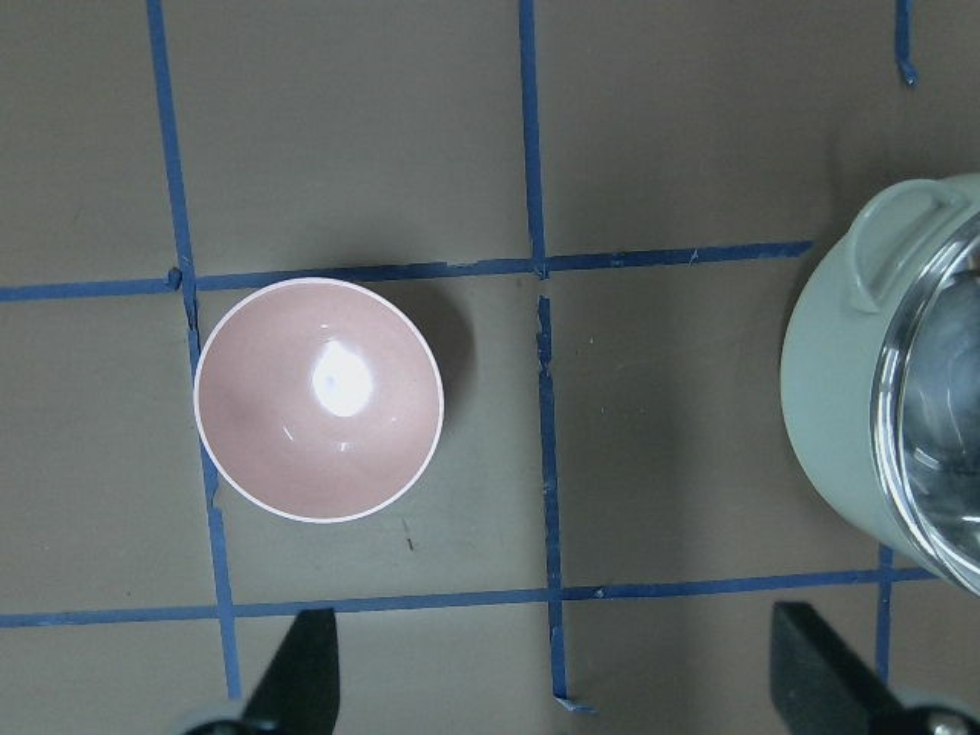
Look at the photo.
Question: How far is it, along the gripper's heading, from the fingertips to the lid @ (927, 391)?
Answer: About 11.6 in.

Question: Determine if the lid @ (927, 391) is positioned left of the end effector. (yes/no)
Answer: No.

